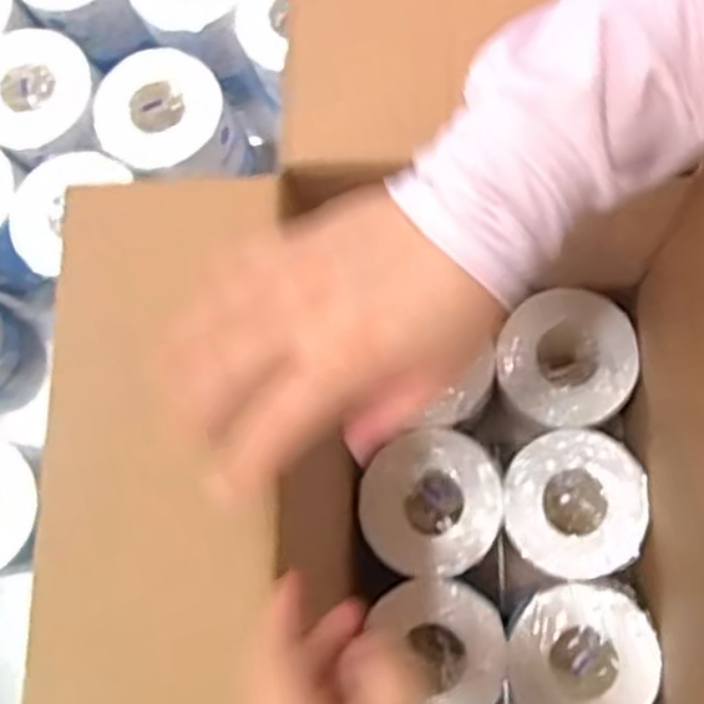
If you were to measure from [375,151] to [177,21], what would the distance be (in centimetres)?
35.1

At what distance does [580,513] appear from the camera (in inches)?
22.25

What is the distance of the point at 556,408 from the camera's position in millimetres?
577

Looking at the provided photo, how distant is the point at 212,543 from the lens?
39.1cm

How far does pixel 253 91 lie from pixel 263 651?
54.3 centimetres

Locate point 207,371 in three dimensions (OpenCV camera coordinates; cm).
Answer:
(-5.2, 0.7, 33.8)

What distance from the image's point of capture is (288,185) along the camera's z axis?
421 mm

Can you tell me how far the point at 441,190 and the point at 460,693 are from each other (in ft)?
1.198

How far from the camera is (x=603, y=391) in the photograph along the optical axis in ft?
1.890

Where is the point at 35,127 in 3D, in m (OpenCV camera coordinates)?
(-0.234, -0.171, 0.694)

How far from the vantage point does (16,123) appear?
0.693 m

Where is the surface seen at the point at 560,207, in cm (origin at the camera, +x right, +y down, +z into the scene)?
(7.9, -5.5, 32.1)

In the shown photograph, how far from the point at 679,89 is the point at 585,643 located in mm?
377

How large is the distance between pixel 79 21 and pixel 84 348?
0.414 meters

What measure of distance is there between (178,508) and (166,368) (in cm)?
7.7

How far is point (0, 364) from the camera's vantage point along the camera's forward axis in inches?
29.23

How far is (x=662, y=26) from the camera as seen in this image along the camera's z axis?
306 mm

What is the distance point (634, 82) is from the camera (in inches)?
12.15
